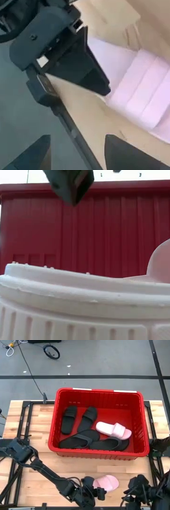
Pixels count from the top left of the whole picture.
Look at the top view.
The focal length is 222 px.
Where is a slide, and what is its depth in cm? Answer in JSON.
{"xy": [157, 96], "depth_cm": 28.6}
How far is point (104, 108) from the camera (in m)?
0.364
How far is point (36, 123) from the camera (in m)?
1.386
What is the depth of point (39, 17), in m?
0.168
